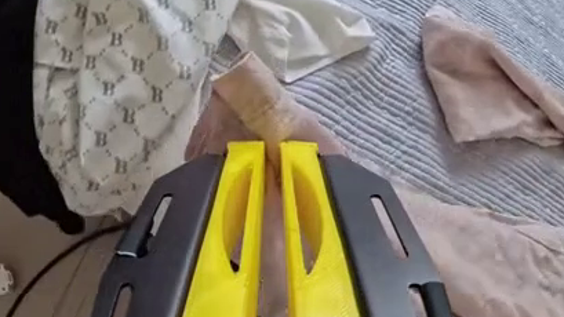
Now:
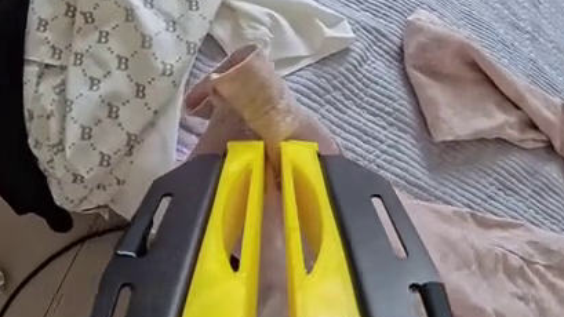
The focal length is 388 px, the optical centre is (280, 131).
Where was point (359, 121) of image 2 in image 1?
[379, 122]
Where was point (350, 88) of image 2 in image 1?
[370, 88]
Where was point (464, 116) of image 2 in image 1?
[483, 115]
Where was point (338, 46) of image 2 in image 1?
[358, 45]
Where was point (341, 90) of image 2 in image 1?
[361, 90]
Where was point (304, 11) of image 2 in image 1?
[322, 9]
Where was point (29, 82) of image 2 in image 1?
[39, 86]
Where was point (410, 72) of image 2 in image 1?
[429, 70]
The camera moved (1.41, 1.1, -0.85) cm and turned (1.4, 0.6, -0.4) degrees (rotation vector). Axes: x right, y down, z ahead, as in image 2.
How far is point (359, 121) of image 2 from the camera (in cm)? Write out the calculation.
Match in image 1: (379, 122)
Lens distortion: small
Corrected for the turn = (379, 122) rotated by (-1.4, -0.6, 0.4) degrees = (375, 132)
Disparity in x = 375 - 359 = 16 px
Pixels from centre = 375 - 280 = 95 px
Depth = (focal length * move right - pixels from centre * move ahead) / disparity = (388 * 1.41 - 95 * (-0.85)) / 16 = (547.08 - (-80.75)) / 16 = 627.83 / 16 = 39.2 cm
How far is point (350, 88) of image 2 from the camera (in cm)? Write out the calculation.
Match in image 1: (370, 88)
Lens distortion: small
Corrected for the turn = (370, 88) rotated by (-1.4, -0.6, 0.4) degrees = (366, 98)
Disparity in x = 366 - 350 = 16 px
Pixels from centre = 366 - 280 = 86 px
Depth = (focal length * move right - pixels from centre * move ahead) / disparity = (388 * 1.41 - 86 * (-0.85)) / 16 = (547.08 - (-73.1)) / 16 = 620.18 / 16 = 38.8 cm
